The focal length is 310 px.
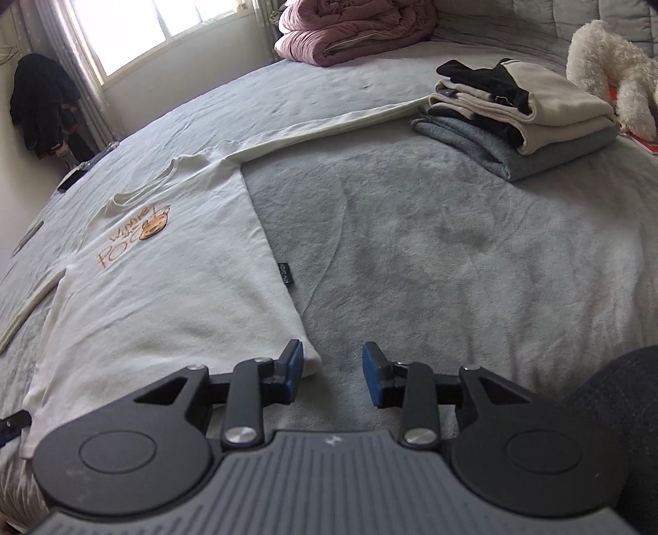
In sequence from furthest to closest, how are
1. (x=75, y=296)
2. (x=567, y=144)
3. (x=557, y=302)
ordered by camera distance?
(x=75, y=296), (x=567, y=144), (x=557, y=302)

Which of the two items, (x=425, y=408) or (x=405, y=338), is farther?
(x=405, y=338)

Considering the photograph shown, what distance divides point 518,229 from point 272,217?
221 mm

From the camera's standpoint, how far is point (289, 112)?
1.745ft

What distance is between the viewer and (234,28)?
5.826ft

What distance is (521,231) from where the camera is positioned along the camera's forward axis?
0.661 feet

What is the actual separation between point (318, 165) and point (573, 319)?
29.3 cm

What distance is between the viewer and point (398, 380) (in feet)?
0.310

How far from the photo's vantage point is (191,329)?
0.711 ft

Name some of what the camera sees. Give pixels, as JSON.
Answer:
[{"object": "white plush toy", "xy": [608, 66]}]

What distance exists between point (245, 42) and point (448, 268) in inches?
103.15

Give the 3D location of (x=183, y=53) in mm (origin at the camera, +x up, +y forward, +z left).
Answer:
(1788, 1795, 1201)

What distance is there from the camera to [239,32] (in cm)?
181.2

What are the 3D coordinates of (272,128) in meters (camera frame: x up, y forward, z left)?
(0.255, 0.489, 0.102)

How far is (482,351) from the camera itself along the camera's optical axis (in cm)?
15.1

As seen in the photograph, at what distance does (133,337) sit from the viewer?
0.227 meters

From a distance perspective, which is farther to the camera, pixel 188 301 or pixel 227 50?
pixel 227 50

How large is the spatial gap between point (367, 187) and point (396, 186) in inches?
1.10
